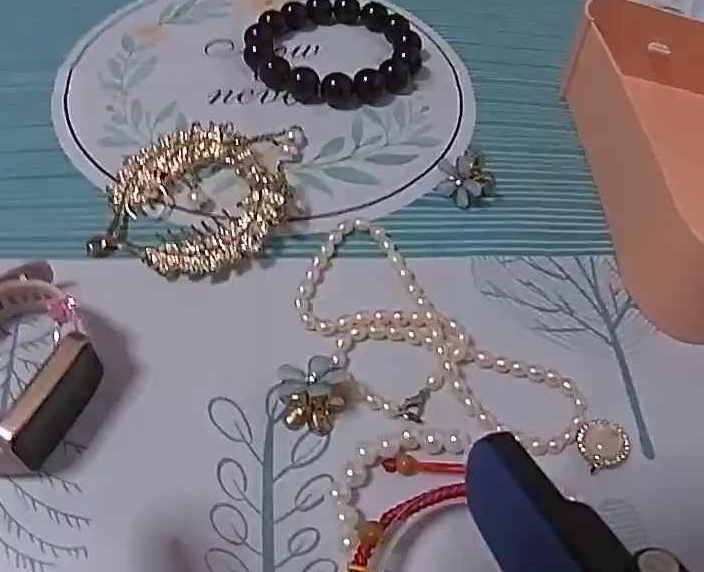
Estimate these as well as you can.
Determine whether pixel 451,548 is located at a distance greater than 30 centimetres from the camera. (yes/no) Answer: no
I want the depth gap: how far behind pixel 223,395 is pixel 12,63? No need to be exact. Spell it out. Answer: eight centimetres
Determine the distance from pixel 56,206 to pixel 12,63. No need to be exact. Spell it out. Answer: twelve centimetres
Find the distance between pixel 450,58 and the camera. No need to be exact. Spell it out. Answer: thirty centimetres
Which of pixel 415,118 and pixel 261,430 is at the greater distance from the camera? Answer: pixel 415,118
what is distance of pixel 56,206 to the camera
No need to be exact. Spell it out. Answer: twenty-two centimetres
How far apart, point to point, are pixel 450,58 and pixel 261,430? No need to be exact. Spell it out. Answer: twenty-two centimetres
